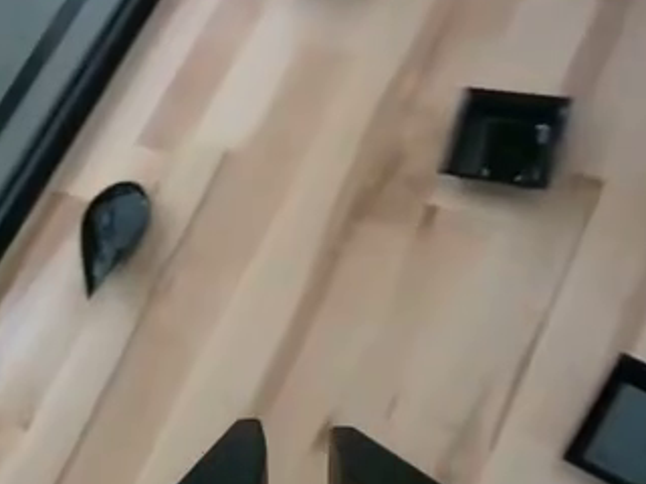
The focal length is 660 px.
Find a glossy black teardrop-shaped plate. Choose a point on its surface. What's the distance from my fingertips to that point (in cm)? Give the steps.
Where the fingertips would meet: pixel (302, 453), depth ≈ 11.0 cm
Glossy black teardrop-shaped plate: pixel (118, 218), depth ≈ 45.0 cm
Ahead = object depth − fingertip depth = 45.0 − 11.0 = 34.0 cm
Right of the fingertips ≈ -9.5 cm
Down from the fingertips ≈ -10.2 cm
Total distance = √(ahead² + right² + down²) = √(34.0² + (-9.5)² + (-10.2)²) = 36.7 cm
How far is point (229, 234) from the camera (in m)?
0.429
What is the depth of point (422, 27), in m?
0.437
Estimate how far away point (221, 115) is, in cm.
46.4
